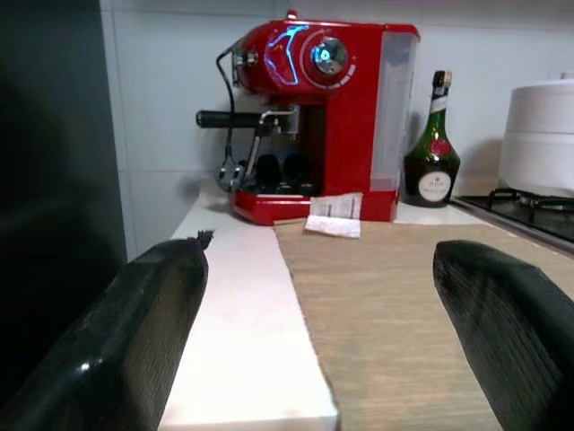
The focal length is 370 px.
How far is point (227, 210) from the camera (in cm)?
58.5
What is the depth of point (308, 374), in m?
0.215
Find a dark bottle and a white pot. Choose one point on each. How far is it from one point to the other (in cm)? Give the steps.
Dark bottle: at (431, 166), depth ~ 63.6 cm
White pot: at (536, 157), depth ~ 55.8 cm
Difference in the image plane ~ 13.3 cm
Depth difference = 63.6 - 55.8 = 7.8 cm
Straight-line distance = sqrt(difference in the image plane**2 + depth difference**2) = sqrt(13.3**2 + 7.8**2) = 15.4 cm
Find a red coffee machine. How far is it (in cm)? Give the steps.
Position in the image: (334, 81)
Opposite edges: (291, 218), (314, 20)
Size in pixels = sqrt((314 - 291)**2 + (218 - 20)**2) = 199 px
True size ~ 25.6 cm
Distance from the camera = focal length * true size / size in pixels = 370 * 25.6 / 199 = 47.6 cm
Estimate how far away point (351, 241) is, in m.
0.449
